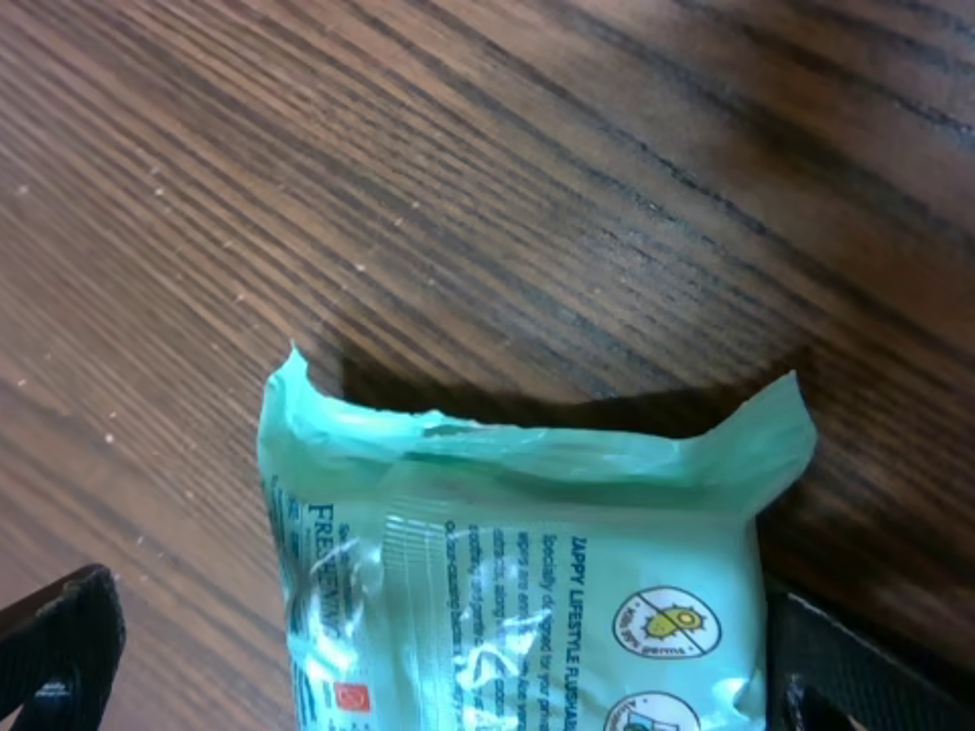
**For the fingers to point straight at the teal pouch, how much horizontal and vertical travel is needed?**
You point straight at the teal pouch after moving 1.2 centimeters to the right and 0.7 centimeters up.

